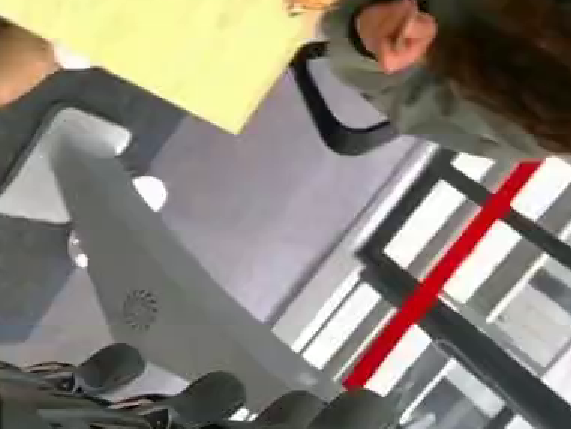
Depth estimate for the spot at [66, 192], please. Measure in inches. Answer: 55.6 in
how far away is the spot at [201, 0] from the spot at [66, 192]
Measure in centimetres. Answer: 95.2 cm
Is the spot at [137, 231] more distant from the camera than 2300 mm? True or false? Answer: False
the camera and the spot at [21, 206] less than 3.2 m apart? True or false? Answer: True
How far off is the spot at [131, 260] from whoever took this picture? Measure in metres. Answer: 1.290 m
